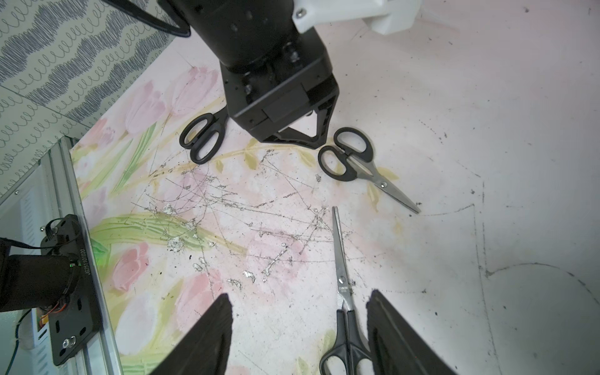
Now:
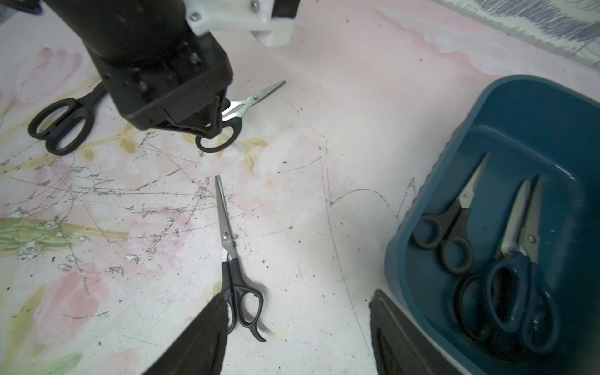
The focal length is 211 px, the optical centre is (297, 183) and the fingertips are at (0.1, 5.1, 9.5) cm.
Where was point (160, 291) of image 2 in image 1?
[272, 318]
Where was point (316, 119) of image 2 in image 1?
[468, 151]
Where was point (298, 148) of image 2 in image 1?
[440, 188]
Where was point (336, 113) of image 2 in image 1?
[502, 145]
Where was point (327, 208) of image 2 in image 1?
[482, 279]
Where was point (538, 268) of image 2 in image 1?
out of view
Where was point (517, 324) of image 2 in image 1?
out of view
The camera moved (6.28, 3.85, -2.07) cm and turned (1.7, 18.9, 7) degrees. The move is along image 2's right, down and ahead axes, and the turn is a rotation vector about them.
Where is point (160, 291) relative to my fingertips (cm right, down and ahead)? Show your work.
In image 1: (272, 318)
Lens distortion: small
With the camera's turn undone = (272, 318) rotated by (-1.7, -18.9, -7) degrees = (214, 346)
Disparity in y = 346 - 291 = 55 px
Pixels from centre = 346 - 183 = 163 px
Depth = (focal length * move down - pixels from centre * move ahead) / disparity = (211 * 3.85 - 163 * (-2.07)) / 55 = (812.35 - (-337.41)) / 55 = 1149.76 / 55 = 20.9 cm
Right of the camera: about -13.6 cm
Down from the camera: about 10.0 cm
Offset = (right, down, depth) - fingertips = (-13.6, 10.0, 20.9) - (0.1, 5.1, 9.5) = (-13.7, 4.9, 11.4) cm
Between the fingers? no
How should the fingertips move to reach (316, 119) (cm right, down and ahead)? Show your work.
In image 1: (468, 151)
Lens distortion: small
With the camera's turn undone = (468, 151) rotated by (-1.7, -18.9, -7) degrees = (370, 149)
Disparity in x = 370 - 316 = 54 px
Pixels from centre = 370 - 297 = 73 px
Depth = (focal length * move right - pixels from centre * move ahead) / disparity = (211 * 6.28 - 73 * (-2.07)) / 54 = (1325.08 - (-151.11)) / 54 = 1476.19 / 54 = 27.3 cm
Right of the camera: about 2.5 cm
Down from the camera: about -7.8 cm
Offset = (right, down, depth) - fingertips = (2.5, -7.8, 27.3) - (0.1, 5.1, 9.5) = (2.4, -12.9, 17.8) cm
Between the fingers? no
